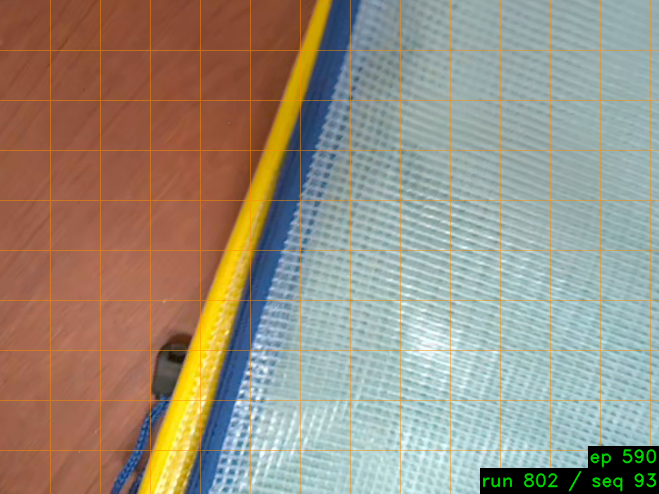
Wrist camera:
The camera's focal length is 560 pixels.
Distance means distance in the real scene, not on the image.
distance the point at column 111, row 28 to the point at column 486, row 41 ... 120mm
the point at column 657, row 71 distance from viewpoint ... 173mm
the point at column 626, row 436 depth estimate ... 192mm
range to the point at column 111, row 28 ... 176mm
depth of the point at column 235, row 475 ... 178mm
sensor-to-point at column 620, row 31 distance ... 171mm
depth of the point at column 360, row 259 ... 180mm
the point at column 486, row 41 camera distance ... 171mm
